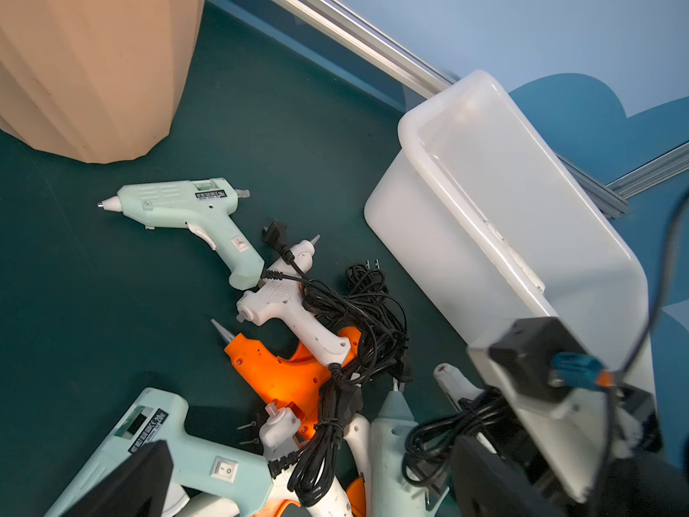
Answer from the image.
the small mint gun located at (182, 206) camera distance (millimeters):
235
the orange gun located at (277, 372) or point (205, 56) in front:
orange gun located at (277, 372)
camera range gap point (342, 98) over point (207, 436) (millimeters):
251
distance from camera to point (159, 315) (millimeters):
217
